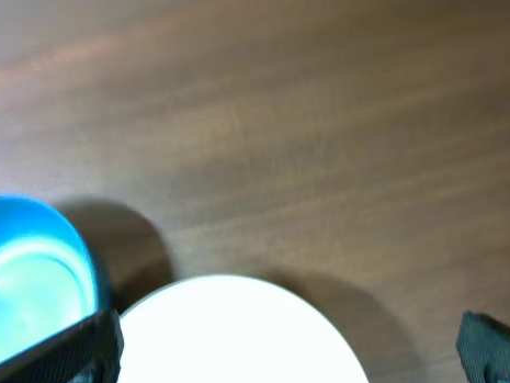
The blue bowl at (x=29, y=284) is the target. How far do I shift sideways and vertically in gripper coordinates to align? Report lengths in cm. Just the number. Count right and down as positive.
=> -23.5, 12.5
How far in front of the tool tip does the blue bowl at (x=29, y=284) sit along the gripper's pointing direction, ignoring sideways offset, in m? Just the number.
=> 0.171
